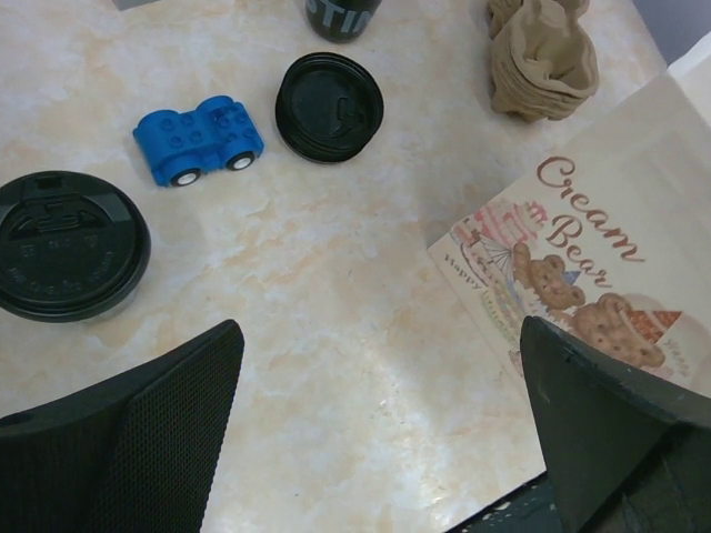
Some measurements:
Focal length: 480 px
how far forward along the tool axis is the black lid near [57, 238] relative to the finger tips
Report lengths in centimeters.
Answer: 10 centimeters
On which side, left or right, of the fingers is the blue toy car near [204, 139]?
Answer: Left
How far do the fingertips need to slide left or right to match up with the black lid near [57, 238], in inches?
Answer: 7 inches to the left
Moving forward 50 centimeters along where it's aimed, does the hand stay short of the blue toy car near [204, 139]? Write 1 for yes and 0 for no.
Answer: 0
